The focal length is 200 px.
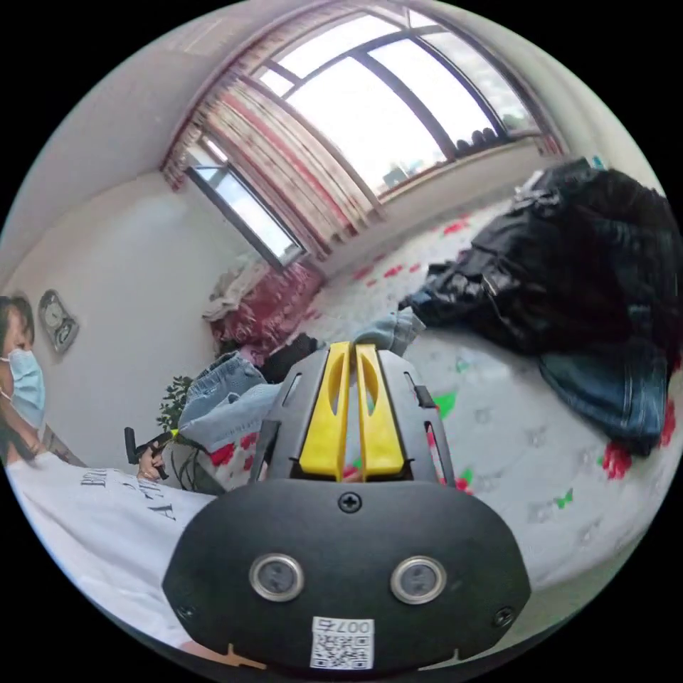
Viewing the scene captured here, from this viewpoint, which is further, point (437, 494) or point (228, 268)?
point (228, 268)

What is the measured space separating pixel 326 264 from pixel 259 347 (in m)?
1.03

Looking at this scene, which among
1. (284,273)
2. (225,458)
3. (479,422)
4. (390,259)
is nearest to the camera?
(479,422)

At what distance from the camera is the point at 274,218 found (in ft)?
4.93

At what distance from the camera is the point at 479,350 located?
425 millimetres

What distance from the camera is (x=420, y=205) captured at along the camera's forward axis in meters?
1.26

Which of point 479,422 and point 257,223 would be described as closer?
point 479,422

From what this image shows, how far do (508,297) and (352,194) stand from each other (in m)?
1.57

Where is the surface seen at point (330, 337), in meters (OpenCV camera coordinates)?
(-0.064, -0.064, 1.018)

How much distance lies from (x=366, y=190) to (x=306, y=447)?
1807 mm

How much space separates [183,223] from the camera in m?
1.34

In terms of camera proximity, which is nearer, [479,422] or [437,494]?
[437,494]

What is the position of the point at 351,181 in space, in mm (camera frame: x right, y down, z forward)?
(65, -1356, 1280)

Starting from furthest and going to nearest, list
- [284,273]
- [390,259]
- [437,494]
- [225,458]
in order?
1. [284,273]
2. [390,259]
3. [225,458]
4. [437,494]

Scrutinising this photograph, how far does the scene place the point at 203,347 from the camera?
1.40m

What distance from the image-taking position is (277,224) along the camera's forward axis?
155.3 cm

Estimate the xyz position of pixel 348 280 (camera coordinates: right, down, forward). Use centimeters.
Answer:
(4.7, -54.8, 152.5)

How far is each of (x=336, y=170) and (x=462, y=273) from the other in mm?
1441

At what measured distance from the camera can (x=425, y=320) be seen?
573 mm

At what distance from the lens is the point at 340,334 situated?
98.4cm

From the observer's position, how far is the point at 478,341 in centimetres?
44.5

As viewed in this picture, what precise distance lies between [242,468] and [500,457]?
0.87 metres

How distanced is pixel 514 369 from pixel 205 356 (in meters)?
1.82
